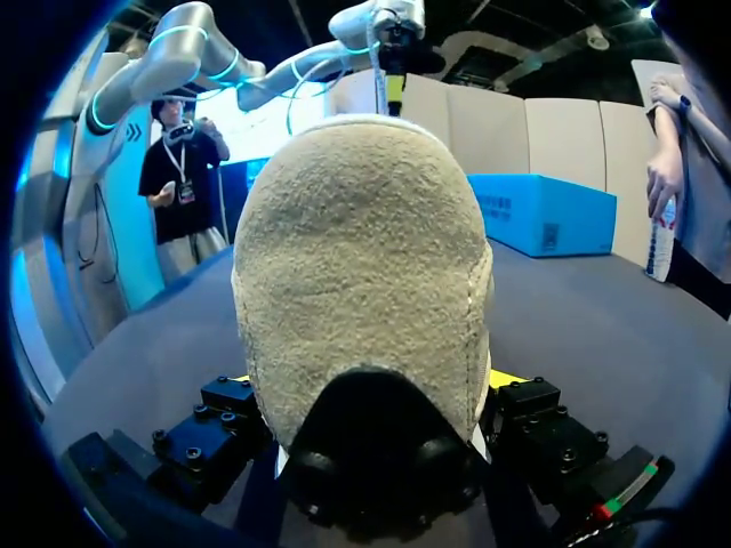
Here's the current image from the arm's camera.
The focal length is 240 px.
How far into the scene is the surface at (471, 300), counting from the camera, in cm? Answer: 4.9 cm
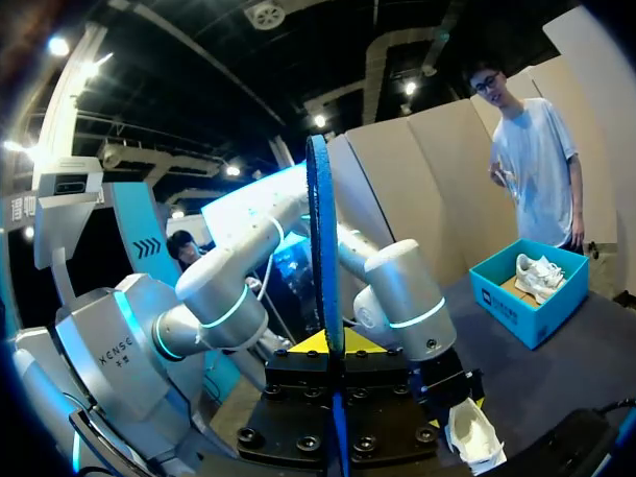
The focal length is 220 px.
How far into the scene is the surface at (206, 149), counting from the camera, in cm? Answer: 369.6 cm
